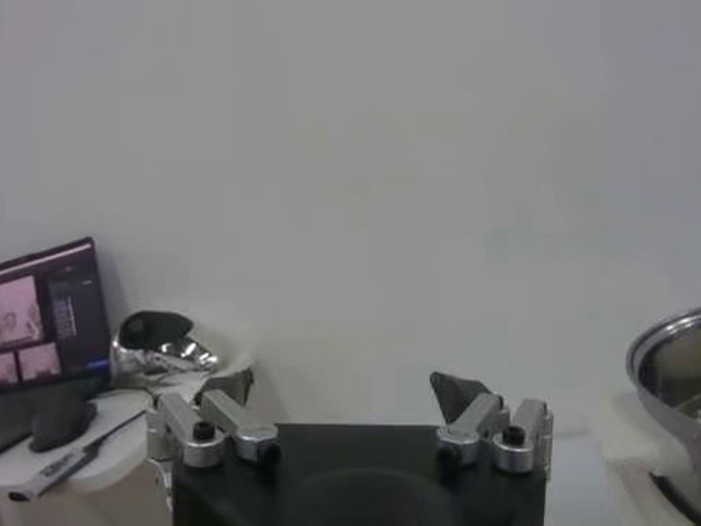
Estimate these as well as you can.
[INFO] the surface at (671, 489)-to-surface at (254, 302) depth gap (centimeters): 46.9
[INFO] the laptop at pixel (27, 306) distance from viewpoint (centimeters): 87.0
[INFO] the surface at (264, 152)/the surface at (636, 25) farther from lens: surface at (264, 152)
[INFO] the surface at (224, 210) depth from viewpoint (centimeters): 76.8
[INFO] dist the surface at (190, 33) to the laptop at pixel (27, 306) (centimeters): 59.6
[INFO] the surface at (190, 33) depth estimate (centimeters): 74.5
